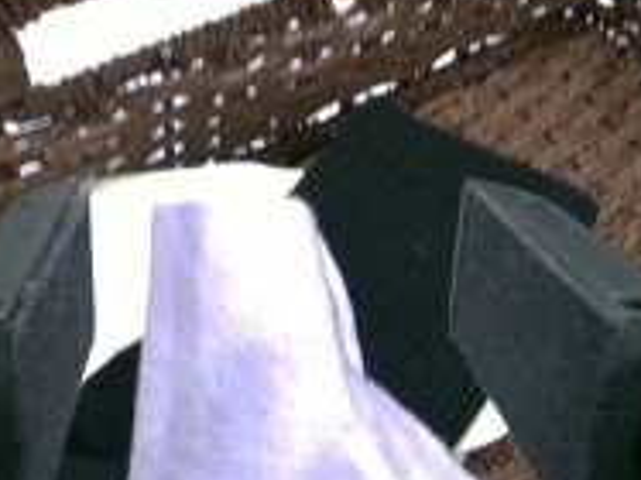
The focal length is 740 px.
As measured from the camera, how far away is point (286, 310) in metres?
0.136

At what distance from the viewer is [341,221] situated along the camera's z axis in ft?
0.670

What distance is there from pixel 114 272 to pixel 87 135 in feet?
0.127

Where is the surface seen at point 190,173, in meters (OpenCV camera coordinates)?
(-0.039, -0.020, 0.218)

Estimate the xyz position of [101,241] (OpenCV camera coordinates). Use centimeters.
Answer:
(-6.1, 0.1, 20.2)

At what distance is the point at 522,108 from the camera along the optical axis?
28.2cm

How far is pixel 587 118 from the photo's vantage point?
0.923 feet

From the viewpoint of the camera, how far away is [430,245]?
0.657 ft

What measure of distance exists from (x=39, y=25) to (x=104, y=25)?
0.018 metres

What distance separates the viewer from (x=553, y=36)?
306mm

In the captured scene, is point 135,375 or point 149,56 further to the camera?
point 149,56

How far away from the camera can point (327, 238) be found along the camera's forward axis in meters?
0.202

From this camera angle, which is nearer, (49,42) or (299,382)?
(299,382)

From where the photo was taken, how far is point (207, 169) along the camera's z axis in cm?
22.0

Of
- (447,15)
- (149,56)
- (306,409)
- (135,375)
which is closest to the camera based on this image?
(306,409)

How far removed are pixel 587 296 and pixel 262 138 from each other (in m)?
0.171

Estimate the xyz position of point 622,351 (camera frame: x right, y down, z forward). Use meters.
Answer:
(0.028, 0.010, 0.076)

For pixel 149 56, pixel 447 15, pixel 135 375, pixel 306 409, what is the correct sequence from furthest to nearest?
pixel 447 15
pixel 149 56
pixel 135 375
pixel 306 409

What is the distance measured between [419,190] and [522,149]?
7.8 cm

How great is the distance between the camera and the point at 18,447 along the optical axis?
0.070 metres

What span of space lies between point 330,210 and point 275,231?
0.214ft

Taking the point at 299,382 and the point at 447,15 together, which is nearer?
the point at 299,382
